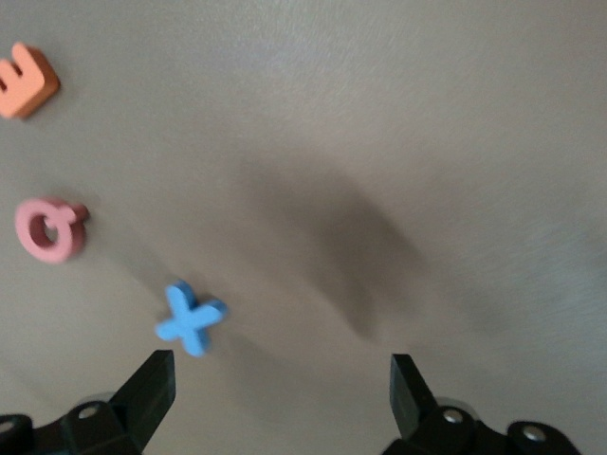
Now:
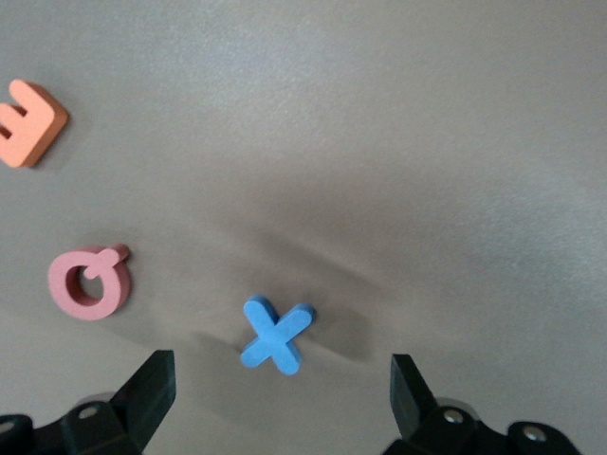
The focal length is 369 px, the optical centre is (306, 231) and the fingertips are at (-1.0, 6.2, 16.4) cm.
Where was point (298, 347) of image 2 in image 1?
[207, 335]
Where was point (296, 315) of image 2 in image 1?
[209, 310]
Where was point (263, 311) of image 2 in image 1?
[182, 297]
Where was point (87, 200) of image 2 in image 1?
[62, 160]
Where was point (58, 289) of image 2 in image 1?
[22, 228]
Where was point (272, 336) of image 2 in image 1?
[186, 321]
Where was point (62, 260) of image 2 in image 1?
[29, 205]
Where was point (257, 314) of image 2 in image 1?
[177, 298]
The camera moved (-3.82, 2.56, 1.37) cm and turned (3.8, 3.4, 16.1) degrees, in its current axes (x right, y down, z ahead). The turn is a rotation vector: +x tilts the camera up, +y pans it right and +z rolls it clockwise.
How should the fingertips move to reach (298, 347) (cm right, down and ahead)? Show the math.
Match in image 1: (207, 335)
Lens distortion: small
With the camera's turn undone = (207, 335) rotated by (-3.8, -3.4, -16.1) degrees = (219, 391)
Disparity in x = 219 - 298 = -79 px
Pixels from centre = 219 - 306 = -87 px
Depth = (focal length * move right - pixels from centre * move ahead) / disparity = (369 * (-3.82) - (-87) * 1.37) / (-79) = (-1409.58 - (-119.19)) / (-79) = -1290.39 / (-79) = 16.3 cm
Right of the camera = (x - centre x) * depth / focal length = (298 - 306) * 16.3 / 369 = -0.4 cm
Down from the camera = (y - centre y) * depth / focal length = (347 - 231) * 16.3 / 369 = 5.1 cm
From the fingertips = (right, down, depth) - fingertips = (-0.4, 5.1, 16.3) - (-1.0, 6.2, 16.4) = (0.6, -1.1, -0.1) cm
If I closed now, would that point be between the fingertips? maybe
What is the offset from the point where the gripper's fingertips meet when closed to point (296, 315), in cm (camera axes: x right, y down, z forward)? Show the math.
Match in image 1: (209, 310)
Lens distortion: small
With the camera's turn undone = (209, 310) rotated by (-3.8, -3.4, -16.1) degrees = (214, 365)
Disparity in x = 214 - 296 = -82 px
Pixels from centre = 214 - 306 = -92 px
Depth = (focal length * move right - pixels from centre * move ahead) / disparity = (369 * (-3.82) - (-92) * 1.37) / (-82) = (-1409.58 - (-126.04)) / (-82) = -1283.54 / (-82) = 15.7 cm
Right of the camera = (x - centre x) * depth / focal length = (296 - 306) * 15.7 / 369 = -0.4 cm
Down from the camera = (y - centre y) * depth / focal length = (315 - 231) * 15.7 / 369 = 3.6 cm
From the fingertips = (right, down, depth) - fingertips = (-0.4, 3.6, 15.7) - (-1.0, 6.2, 16.4) = (0.6, -2.6, -0.7) cm
If I closed now, would that point be between the fingertips? no
